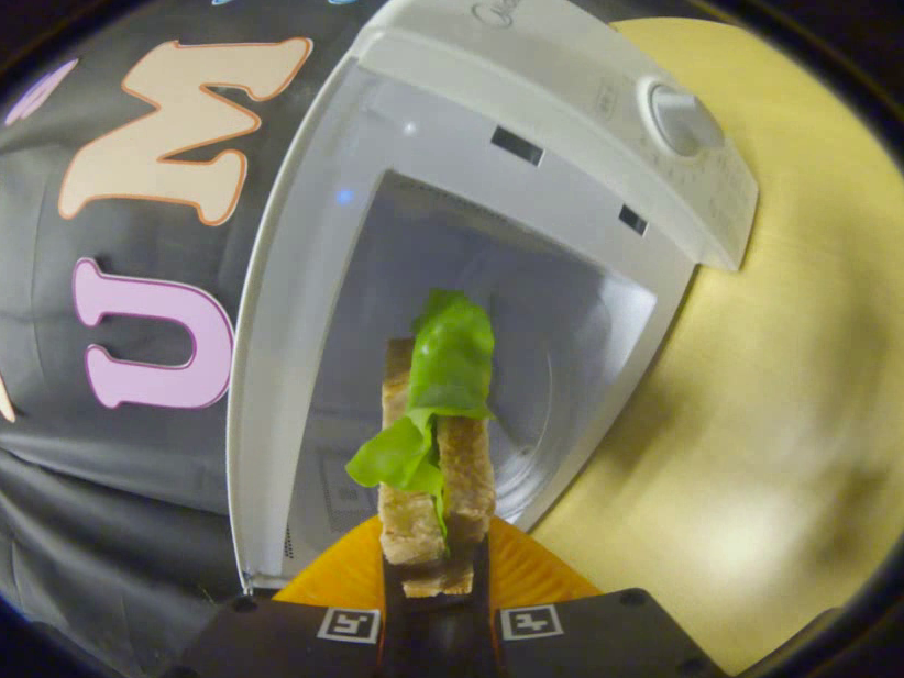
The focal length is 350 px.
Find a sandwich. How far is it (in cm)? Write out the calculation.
Pixel: (421, 460)
Edges: (365, 444), (487, 443)
Apparent size = sqrt((487 - 365)^2 + (444 - 443)^2) = 122 px
True size ≈ 3.8 cm
Distance from the camera = focal length * true size / apparent size = 350 * 3.8 / 122 = 10.9 cm
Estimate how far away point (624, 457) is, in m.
0.230
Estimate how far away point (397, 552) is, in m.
0.092
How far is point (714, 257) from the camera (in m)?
0.156
